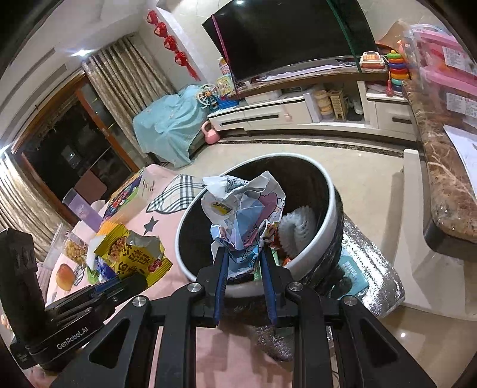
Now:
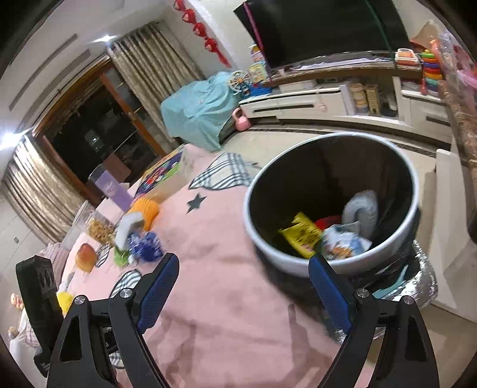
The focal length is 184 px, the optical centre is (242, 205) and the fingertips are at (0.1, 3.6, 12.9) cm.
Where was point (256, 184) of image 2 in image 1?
[189, 212]
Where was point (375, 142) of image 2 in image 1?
[302, 161]
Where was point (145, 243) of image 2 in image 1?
[107, 264]
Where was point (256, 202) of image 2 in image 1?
[188, 229]
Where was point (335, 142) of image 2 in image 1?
[267, 163]
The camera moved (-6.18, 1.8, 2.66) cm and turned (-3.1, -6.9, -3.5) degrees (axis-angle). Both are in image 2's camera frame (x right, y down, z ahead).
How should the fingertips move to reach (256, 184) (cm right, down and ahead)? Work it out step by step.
Same point in image 1: (189, 212)
Lens distortion: small
Corrected for the turn = (189, 212) rotated by (3.1, 6.9, 3.5) degrees = (212, 199)
Disparity in x = 212 - 256 = -44 px
Pixels from centre = 212 - 242 = -30 px
Depth = (focal length * move right - pixels from centre * move ahead) / disparity = (184 * (-6.18) - (-30) * 2.66) / (-44) = (-1137.12 - (-79.8)) / (-44) = -1057.32 / (-44) = 24.0 cm
Right of the camera = (x - centre x) * depth / focal length = (256 - 242) * 24.0 / 184 = 1.8 cm
Down from the camera = (y - centre y) * depth / focal length = (184 - 205) * 24.0 / 184 = -2.7 cm
From the fingertips = (right, down, depth) - fingertips = (1.8, -2.7, 24.0) - (0.1, 3.6, 12.9) = (1.7, -6.3, 11.1) cm
Between the fingers? no
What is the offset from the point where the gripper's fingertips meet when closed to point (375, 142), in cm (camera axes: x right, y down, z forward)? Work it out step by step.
Same point in image 1: (302, 161)
Lens distortion: too large to triangulate
Depth: about 17.7 cm
Right of the camera: about 16.8 cm
Down from the camera: about -7.9 cm
From the fingertips = (right, down, depth) - fingertips = (16.8, -7.9, 17.7) - (0.1, 3.6, 12.9) = (16.7, -11.5, 4.8) cm
Between the fingers? no
